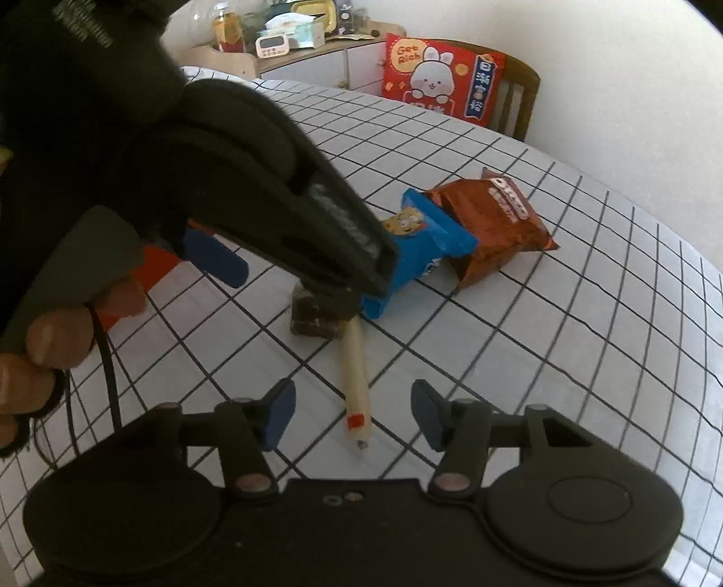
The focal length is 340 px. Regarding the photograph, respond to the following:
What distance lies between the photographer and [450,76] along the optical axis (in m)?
0.730

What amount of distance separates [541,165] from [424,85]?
648 mm

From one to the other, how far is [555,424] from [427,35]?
3.794ft

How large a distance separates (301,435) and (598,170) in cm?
105.4

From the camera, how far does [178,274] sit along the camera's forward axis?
243 mm

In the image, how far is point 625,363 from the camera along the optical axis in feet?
0.581

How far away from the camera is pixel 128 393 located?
0.597ft

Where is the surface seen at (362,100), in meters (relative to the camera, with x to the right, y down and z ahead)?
(0.011, -0.315, 0.440)

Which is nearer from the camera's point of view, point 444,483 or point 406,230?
point 444,483

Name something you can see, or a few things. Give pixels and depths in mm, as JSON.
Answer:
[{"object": "sausage stick", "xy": [355, 379], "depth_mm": 177}]

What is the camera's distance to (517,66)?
648 millimetres

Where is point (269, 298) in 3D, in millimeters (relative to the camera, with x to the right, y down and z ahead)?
(-58, -7, 224)

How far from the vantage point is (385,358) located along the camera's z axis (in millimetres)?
194

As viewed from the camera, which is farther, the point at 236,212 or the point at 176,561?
the point at 236,212

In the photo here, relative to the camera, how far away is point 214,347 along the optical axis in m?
0.202

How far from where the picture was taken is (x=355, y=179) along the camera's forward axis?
0.303 m

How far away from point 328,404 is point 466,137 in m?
0.350

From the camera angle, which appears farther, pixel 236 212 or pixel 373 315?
pixel 373 315
